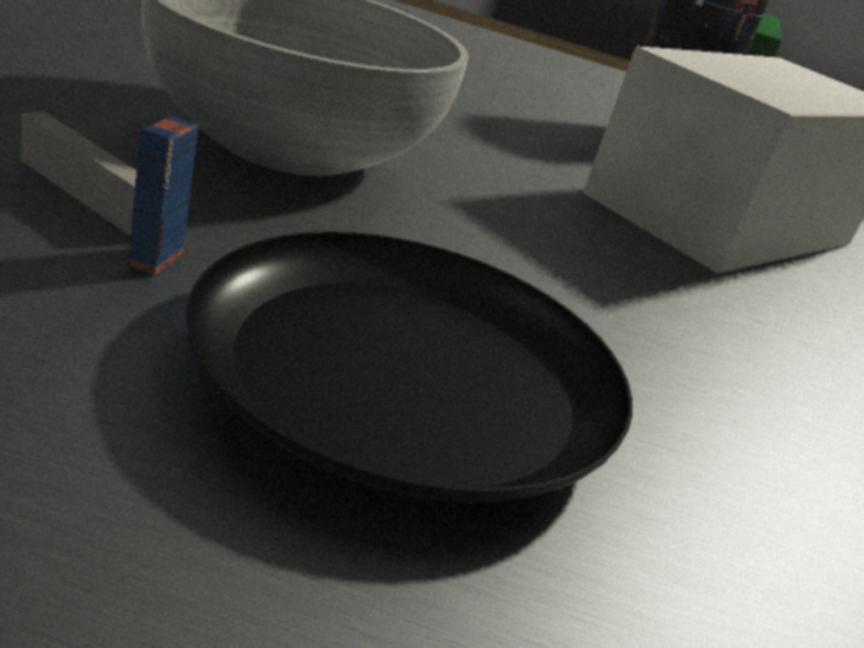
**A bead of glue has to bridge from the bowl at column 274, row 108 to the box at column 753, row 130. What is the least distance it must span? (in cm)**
9.2

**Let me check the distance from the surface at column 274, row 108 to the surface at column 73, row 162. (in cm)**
8.1

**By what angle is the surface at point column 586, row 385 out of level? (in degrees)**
31

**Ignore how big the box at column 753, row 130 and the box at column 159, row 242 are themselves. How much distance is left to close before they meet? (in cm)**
25.4

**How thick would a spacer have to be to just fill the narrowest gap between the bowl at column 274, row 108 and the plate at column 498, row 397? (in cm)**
6.0

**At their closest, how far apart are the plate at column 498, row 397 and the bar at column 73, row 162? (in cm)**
4.2

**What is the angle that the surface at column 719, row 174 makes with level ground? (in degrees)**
90

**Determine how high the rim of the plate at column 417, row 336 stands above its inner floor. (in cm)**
1.3

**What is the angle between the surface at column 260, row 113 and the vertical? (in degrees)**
22

